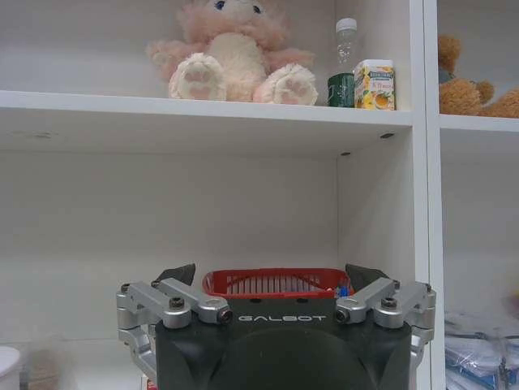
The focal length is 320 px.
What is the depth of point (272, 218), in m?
0.596
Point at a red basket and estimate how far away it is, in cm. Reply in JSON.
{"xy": [268, 282], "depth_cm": 57.9}
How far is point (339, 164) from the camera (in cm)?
61.3
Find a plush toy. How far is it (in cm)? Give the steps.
Position in the image: (235, 58)
Edge pixels: (148, 45), (311, 53)
Apparent span = sqrt((311 - 148)**2 + (53 - 45)**2) = 163 px
Physical span ~ 24.5 cm
Distance from the camera = focal length * physical span / apparent span = 320 * 24.5 / 163 = 48.1 cm
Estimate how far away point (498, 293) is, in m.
0.664
